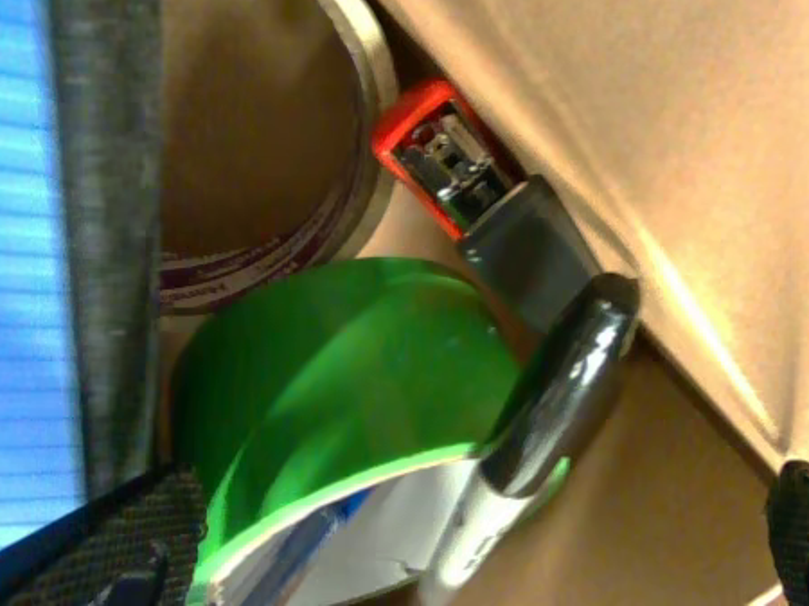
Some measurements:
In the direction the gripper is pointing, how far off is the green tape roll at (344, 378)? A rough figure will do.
Looks like 2 cm.
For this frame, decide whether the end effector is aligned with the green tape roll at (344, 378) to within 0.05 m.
yes
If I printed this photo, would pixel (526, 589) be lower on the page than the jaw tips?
Yes.
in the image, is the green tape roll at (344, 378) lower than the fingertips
No.
